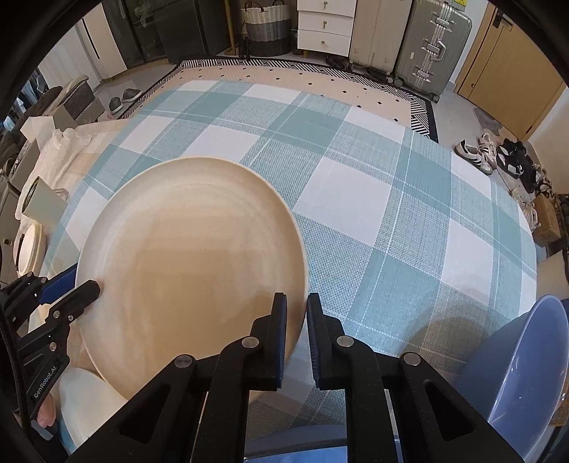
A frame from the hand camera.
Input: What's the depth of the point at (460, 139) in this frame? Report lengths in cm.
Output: approximately 80.2 cm
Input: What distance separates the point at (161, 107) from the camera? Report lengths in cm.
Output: approximately 23.7 cm
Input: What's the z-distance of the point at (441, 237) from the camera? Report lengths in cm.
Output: approximately 16.0 cm
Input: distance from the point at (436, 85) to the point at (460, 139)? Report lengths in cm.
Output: approximately 37.3 cm
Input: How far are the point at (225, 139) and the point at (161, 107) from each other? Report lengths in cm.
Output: approximately 17.5 cm
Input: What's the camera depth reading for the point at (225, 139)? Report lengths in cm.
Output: approximately 19.4 cm
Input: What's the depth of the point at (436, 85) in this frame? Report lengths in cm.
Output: approximately 79.7 cm
